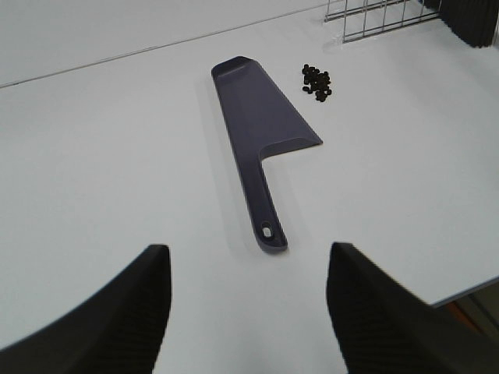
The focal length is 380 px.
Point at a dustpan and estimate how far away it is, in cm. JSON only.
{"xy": [257, 132], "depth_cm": 52.7}
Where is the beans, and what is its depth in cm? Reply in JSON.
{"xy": [317, 82], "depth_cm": 58.8}
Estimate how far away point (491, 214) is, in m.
0.414
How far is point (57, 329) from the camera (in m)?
0.073
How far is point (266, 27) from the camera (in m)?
0.718
